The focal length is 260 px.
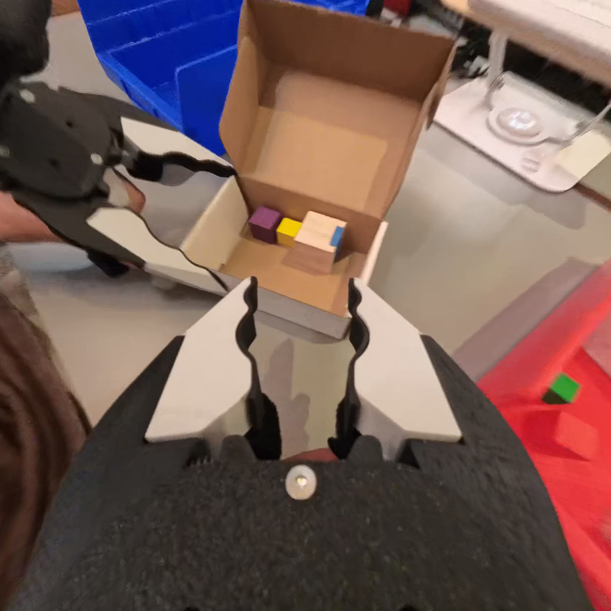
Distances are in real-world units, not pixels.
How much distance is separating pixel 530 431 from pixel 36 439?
0.429 meters

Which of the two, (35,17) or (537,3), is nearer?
(35,17)

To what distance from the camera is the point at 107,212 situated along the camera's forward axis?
172 millimetres

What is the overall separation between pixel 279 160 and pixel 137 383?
23.1 centimetres

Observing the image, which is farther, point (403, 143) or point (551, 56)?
point (551, 56)

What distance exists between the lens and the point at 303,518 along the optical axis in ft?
0.147

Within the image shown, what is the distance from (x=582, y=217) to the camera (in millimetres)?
313

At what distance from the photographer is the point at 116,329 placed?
0.238 m

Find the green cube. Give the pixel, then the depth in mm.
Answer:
(562, 393), 204 mm

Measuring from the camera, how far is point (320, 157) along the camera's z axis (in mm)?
233

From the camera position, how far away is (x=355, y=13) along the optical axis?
0.321 meters

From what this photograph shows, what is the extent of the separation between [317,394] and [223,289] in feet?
0.401

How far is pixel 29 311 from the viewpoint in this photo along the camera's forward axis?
29.8 cm

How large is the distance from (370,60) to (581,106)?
1.931 meters

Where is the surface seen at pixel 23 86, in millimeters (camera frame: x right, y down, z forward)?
(-168, -131, 153)

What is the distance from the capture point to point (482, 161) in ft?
1.148

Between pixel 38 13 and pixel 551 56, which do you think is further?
pixel 551 56

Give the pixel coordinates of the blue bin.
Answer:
(172, 66)

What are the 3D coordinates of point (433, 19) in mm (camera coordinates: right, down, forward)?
(245, -546, 490)
